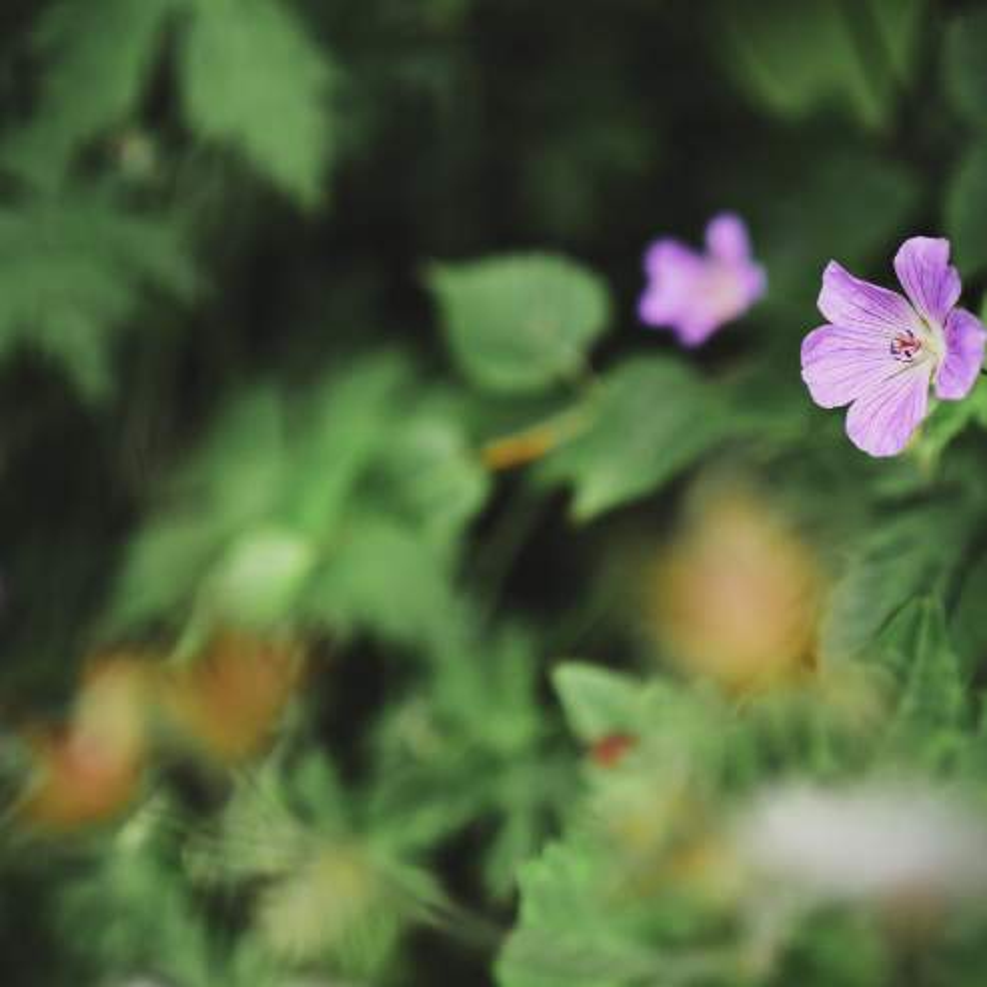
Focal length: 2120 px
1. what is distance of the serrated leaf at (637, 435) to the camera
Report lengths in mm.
398
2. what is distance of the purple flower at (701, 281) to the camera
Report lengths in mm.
418
